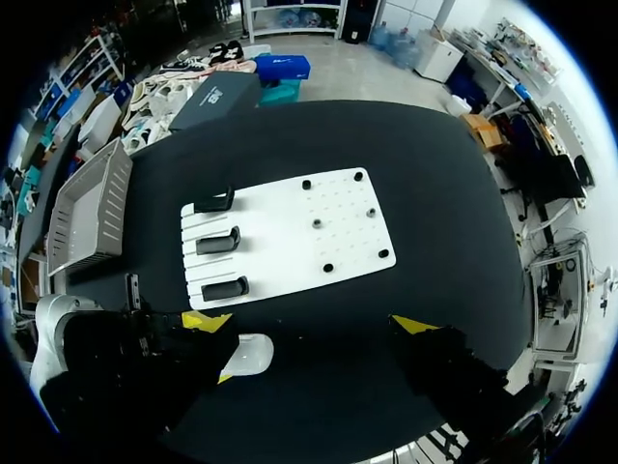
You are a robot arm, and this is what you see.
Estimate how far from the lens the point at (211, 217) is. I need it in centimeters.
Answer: 26.9 centimeters
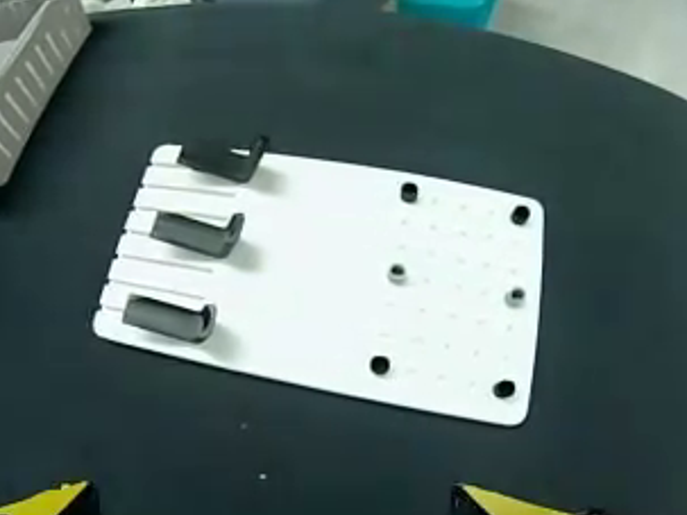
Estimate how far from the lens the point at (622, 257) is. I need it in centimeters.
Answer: 32.2 centimeters
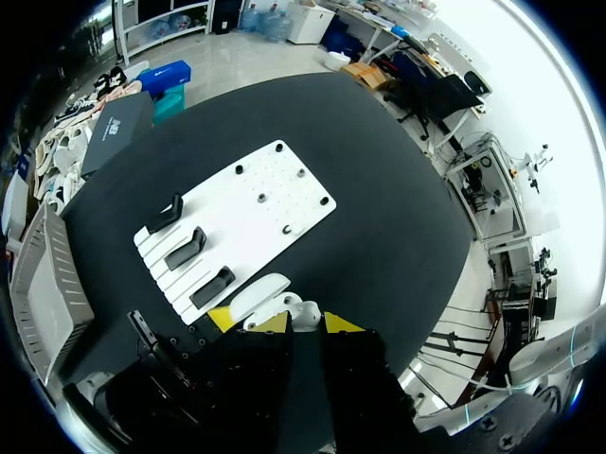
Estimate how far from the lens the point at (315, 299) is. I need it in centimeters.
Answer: 29.4 centimeters
